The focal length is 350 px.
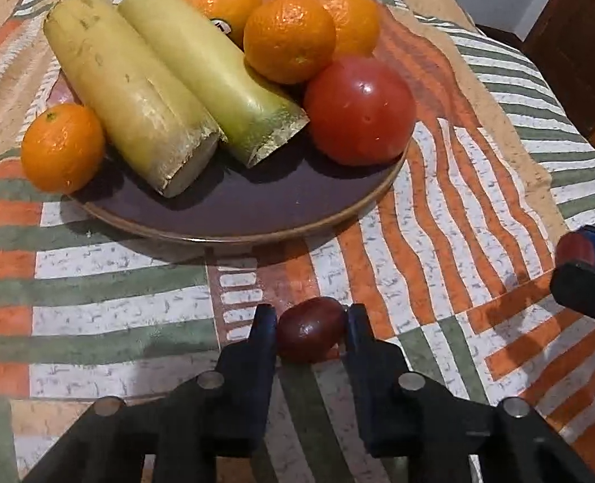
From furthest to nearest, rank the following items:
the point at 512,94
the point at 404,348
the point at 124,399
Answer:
the point at 512,94 → the point at 404,348 → the point at 124,399

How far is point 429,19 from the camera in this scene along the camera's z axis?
11.41 inches

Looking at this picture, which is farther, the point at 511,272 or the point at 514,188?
the point at 514,188

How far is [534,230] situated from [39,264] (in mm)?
254

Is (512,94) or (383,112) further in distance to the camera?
(512,94)

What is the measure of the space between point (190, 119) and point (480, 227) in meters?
0.151

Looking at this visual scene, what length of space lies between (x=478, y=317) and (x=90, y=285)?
0.167m

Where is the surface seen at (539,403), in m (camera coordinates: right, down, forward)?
(0.115, 0.080, 0.124)

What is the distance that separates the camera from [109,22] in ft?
0.335

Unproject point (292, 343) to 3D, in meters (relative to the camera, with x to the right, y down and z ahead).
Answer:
(-0.002, 0.034, 0.113)

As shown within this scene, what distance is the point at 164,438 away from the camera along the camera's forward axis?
5.9 centimetres

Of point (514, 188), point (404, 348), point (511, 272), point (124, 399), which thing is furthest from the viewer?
point (514, 188)

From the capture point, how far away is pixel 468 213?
0.172 metres

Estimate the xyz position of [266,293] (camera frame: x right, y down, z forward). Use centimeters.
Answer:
(-1.2, 2.0, 12.9)

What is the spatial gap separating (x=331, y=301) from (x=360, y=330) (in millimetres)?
21

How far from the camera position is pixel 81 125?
96 millimetres

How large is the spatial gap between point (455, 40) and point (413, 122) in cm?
19.4

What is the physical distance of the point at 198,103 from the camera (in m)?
0.117

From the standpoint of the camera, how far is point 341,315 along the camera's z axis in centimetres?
11.8

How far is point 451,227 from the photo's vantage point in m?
0.164

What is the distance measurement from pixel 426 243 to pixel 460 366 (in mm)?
58

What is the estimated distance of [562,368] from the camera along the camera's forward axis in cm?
13.4

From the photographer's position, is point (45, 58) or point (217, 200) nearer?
point (217, 200)
